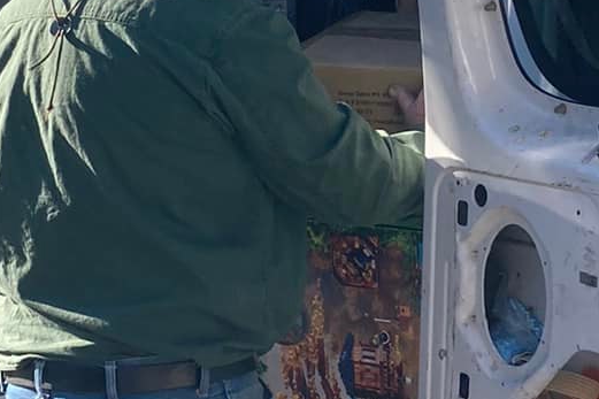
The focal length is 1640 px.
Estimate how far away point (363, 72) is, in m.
3.186
